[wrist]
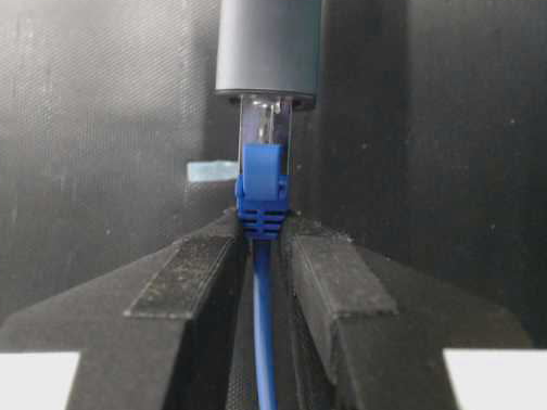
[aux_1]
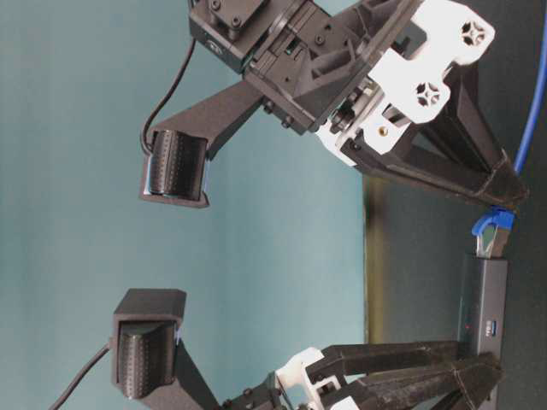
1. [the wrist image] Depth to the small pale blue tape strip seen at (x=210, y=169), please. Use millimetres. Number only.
220
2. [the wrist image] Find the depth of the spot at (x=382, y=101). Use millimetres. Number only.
223
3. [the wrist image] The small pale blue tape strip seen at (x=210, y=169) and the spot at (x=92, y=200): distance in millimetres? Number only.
38
